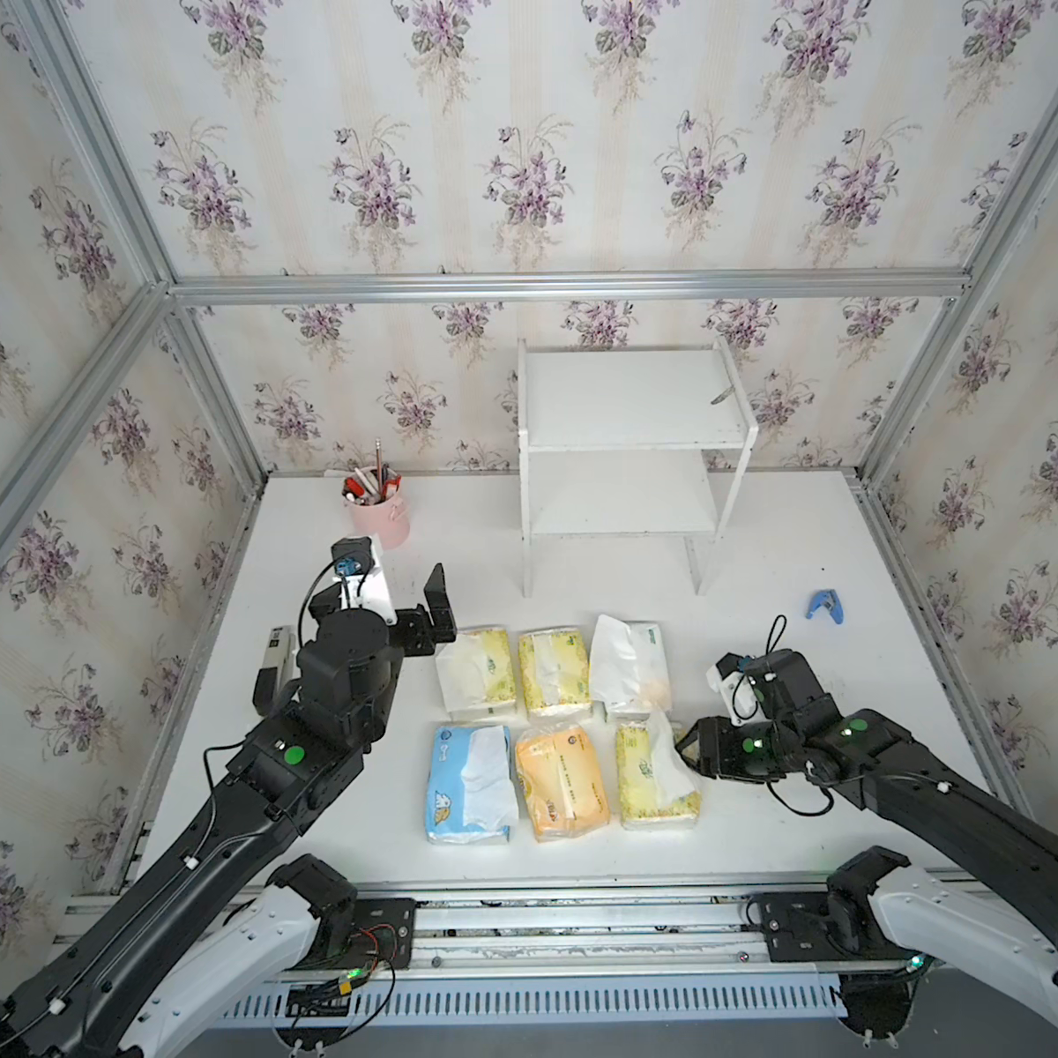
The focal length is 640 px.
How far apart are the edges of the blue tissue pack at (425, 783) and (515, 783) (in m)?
0.114
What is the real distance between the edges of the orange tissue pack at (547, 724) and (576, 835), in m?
0.141
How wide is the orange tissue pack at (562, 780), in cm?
10.5
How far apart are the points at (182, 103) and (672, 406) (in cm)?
71.3
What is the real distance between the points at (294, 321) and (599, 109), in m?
0.544
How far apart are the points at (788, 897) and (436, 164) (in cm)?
102.5
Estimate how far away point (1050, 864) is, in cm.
45.6
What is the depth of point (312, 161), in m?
0.852
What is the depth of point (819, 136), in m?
0.842
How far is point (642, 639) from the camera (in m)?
0.944
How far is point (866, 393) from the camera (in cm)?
114.7
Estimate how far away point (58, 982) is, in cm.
40.4
